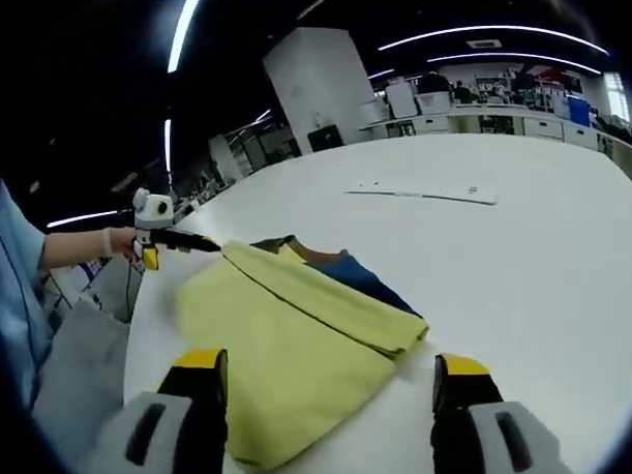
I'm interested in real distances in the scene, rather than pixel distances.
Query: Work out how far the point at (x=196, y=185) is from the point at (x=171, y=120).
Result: 2039 millimetres
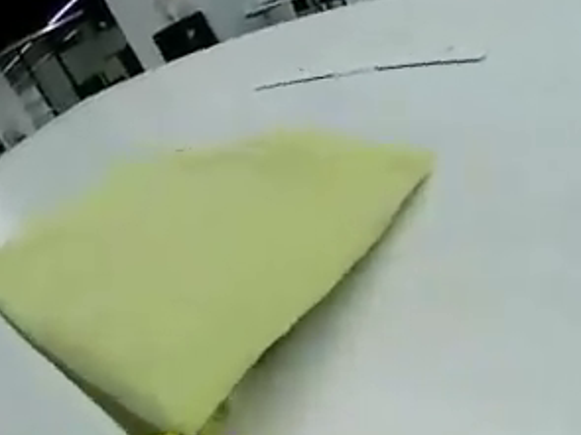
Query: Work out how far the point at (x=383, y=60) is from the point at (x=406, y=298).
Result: 358 millimetres
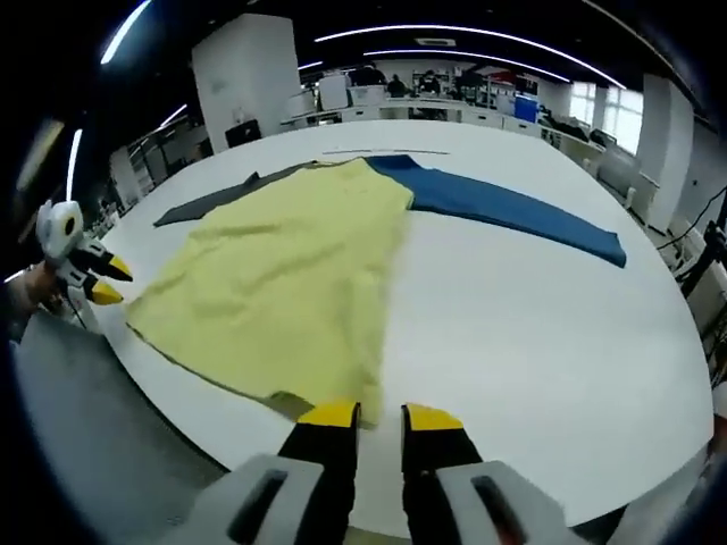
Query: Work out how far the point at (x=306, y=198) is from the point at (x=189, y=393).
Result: 279 millimetres
